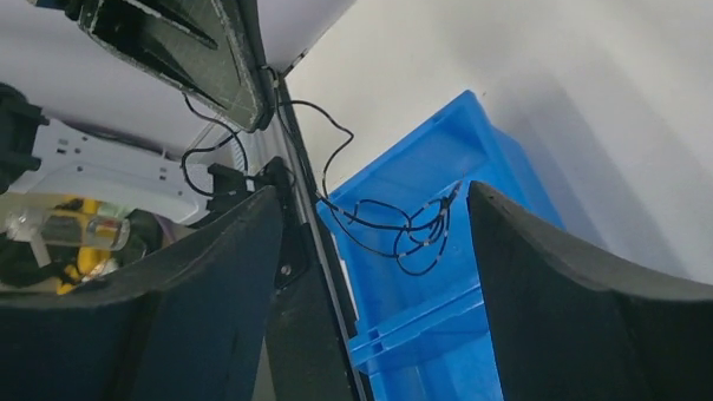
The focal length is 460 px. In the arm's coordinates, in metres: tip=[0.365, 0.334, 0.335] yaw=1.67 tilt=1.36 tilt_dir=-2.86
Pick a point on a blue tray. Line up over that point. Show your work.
Blue tray: pixel (423, 348)
Where the gripper would land: (626, 279)
Gap right in the picture ≈ -0.165 m
Gap up in the picture ≈ -0.052 m
Picture right, in the arm's axes = (cos(yaw), sin(yaw)) = (cos(1.67), sin(1.67)) = (-0.099, 0.995)
Picture up, in the arm's axes = (-sin(yaw), cos(yaw)) = (-0.995, -0.099)
Move = gap right * picture right + gap up * picture up = -0.165 * (-0.099, 0.995) + (-0.052) * (-0.995, -0.099) = (0.068, -0.159) m
Goal = tip + move = (0.365, 0.334) + (0.068, -0.159) = (0.433, 0.175) m
Length of the move = sqrt(0.068^2 + (-0.159)^2) = 0.173 m
Lined up already (within 0.02 m)? 0.173 >= 0.02, so no
